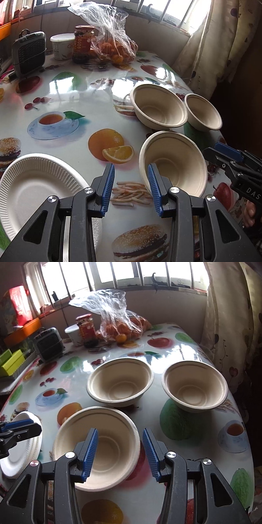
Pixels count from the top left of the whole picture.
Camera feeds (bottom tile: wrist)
camera depth of the tabletop at (190, 455):
166 millimeters.
farther from camera (point (206, 383) vs point (194, 485)):
Point (206, 383).
point (92, 311) z distance from camera:
427 millimeters.
